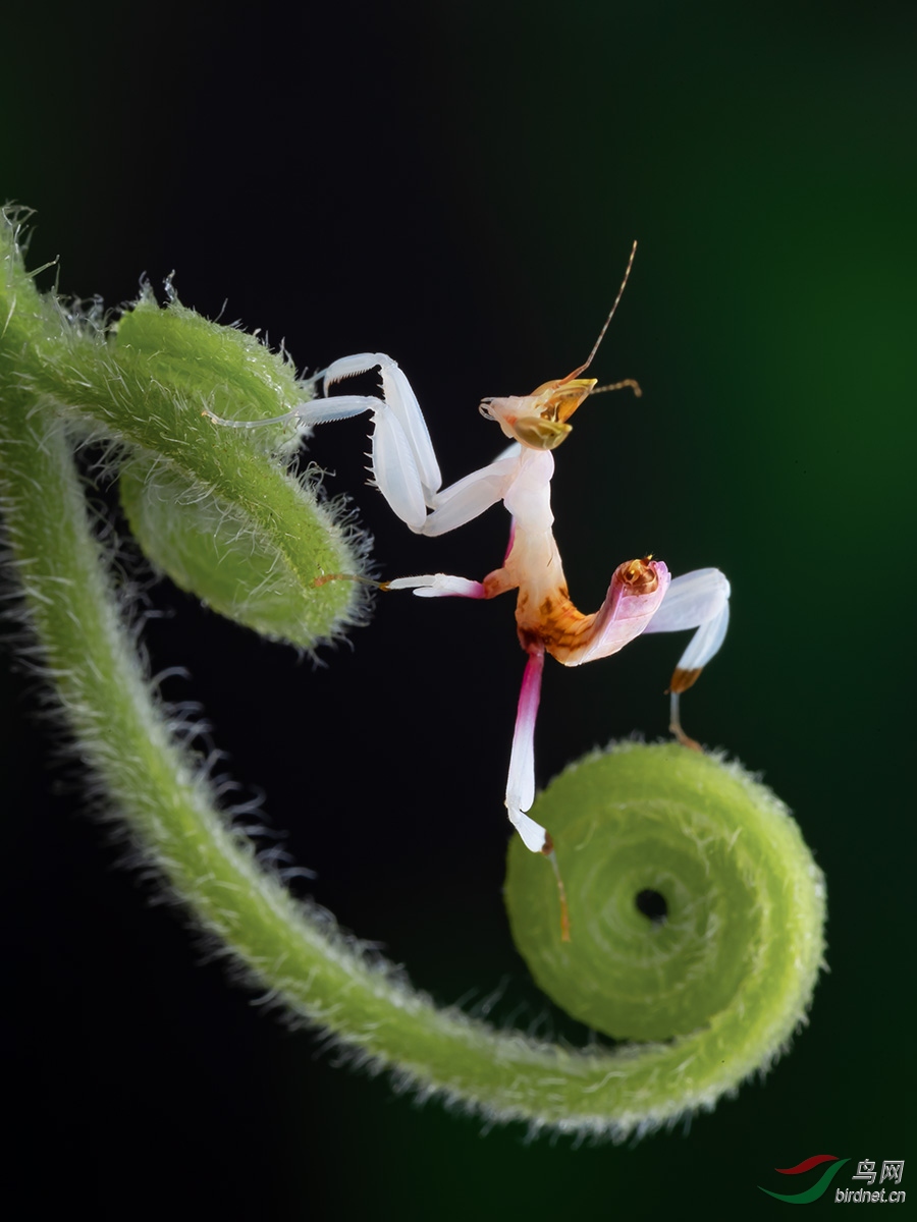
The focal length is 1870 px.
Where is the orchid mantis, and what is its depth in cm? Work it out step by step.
Location: (527, 543)
Endpoints: (371, 352), (684, 743)
Apparent size = sqrt((684 - 371)**2 + (743 - 352)**2) = 501 px
Physical size ~ 1.7 cm
Distance from the camera = focal length * physical size / apparent size = 1870 * 1.7 / 501 = 6.3 cm
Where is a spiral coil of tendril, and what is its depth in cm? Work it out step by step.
Location: (675, 909)
Endpoints: (577, 765), (772, 1058)
Apparent size = sqrt((772 - 577)**2 + (1058 - 765)**2) = 352 px
Physical size ~ 1.2 cm
Distance from the camera = focal length * physical size / apparent size = 1870 * 1.2 / 352 = 6.4 cm
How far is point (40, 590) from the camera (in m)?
0.06
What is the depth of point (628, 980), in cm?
6.7
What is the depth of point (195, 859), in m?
0.07
